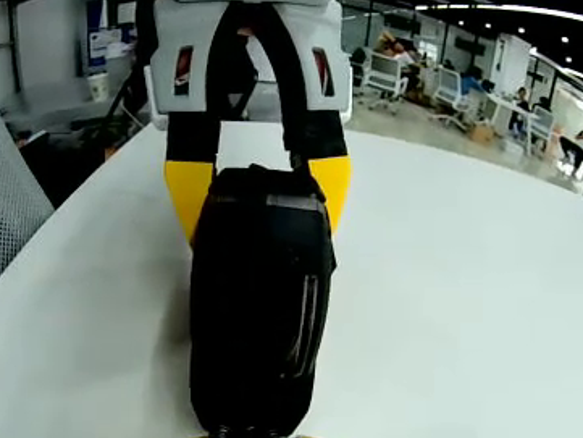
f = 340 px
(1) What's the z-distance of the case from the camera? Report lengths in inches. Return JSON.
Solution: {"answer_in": 4.1}
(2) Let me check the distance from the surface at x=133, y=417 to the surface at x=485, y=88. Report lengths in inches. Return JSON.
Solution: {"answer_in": 216.2}
